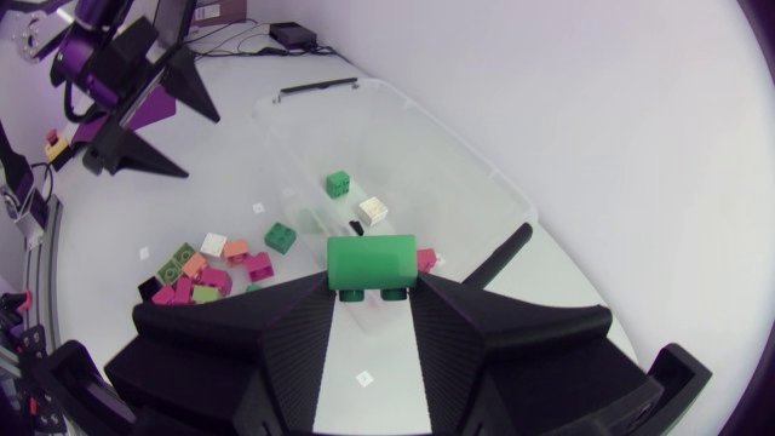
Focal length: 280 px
The real-world length of the green brick comes to approximately 1.3 inches.
To fit around the green brick, the fingers should spread 0.8 inches.
In this image, the depth of the green brick is roughly 3.8 inches.
Straight-line distance, the green brick at pixel (x=371, y=259) to the container at pixel (x=466, y=164): 9.2 inches.
